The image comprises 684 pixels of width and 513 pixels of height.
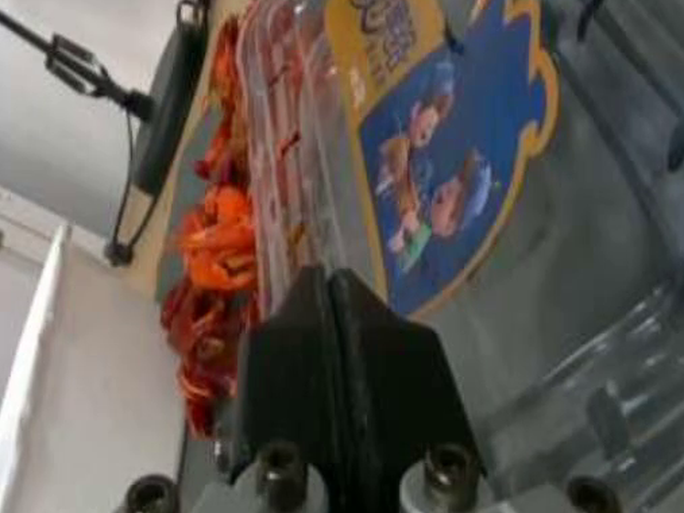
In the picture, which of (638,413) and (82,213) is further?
(82,213)

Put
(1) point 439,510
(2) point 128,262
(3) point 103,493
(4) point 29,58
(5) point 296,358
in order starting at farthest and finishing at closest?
(4) point 29,58
(2) point 128,262
(3) point 103,493
(5) point 296,358
(1) point 439,510

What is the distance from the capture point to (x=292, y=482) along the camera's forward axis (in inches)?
3.43

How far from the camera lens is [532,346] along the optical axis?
15.8cm

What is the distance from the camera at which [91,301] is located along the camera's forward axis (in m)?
0.358

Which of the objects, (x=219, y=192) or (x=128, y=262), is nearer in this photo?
(x=219, y=192)

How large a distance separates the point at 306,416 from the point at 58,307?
281mm

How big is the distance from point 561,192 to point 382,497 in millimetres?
91

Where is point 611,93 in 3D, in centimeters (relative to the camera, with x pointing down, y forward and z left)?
(-2.7, 15.6, -6.1)

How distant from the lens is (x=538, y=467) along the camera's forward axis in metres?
0.145

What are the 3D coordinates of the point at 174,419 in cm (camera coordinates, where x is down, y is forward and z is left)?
(7.1, 36.6, 9.7)

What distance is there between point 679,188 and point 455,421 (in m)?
0.065

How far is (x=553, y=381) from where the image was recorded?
5.83 inches

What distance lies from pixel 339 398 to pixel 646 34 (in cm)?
9.6

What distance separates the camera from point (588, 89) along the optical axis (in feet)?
0.532

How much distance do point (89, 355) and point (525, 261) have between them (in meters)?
0.256

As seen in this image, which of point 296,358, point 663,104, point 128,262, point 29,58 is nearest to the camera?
point 296,358

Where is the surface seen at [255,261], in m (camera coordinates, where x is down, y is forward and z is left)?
(0.002, 0.301, 0.041)

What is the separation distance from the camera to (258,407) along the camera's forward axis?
0.104 m

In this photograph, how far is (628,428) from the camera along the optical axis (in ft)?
0.424

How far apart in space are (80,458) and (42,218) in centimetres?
68.5

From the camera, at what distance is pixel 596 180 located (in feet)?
0.507

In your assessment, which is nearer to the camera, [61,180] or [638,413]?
[638,413]
